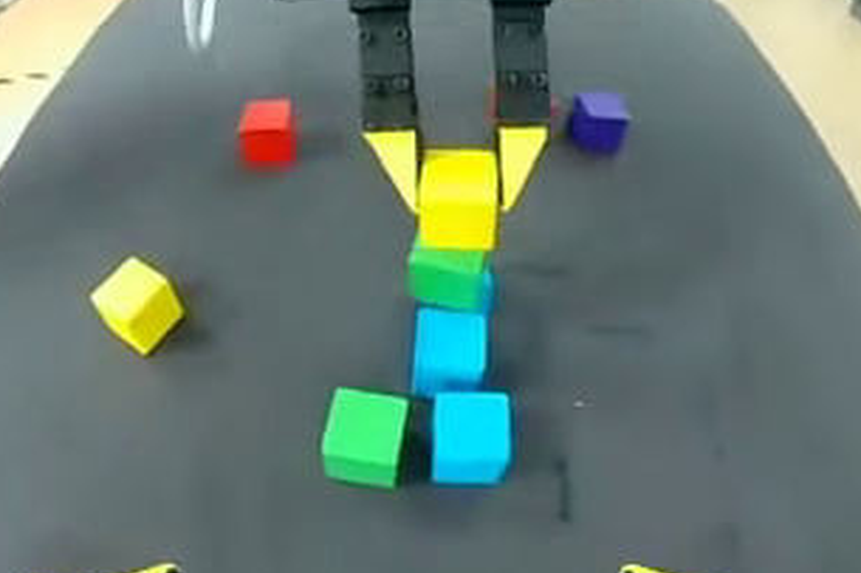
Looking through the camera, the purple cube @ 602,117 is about 35.4cm away.
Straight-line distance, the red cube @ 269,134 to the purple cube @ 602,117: 21.2cm.
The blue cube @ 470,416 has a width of 3.1cm.
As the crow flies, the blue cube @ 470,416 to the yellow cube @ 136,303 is 16.2cm.
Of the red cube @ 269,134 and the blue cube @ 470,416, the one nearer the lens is the blue cube.
